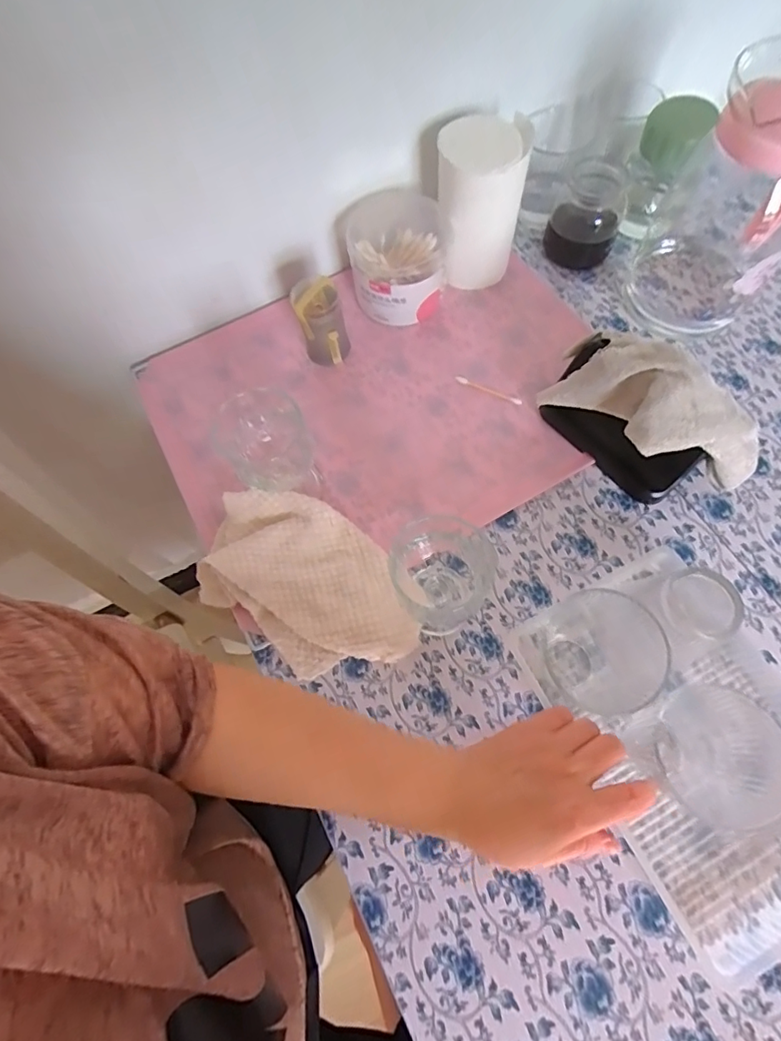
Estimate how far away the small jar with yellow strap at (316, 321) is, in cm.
48.2
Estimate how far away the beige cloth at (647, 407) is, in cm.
39.4
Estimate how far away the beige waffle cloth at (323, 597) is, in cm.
40.0
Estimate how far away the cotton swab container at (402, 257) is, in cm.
50.5
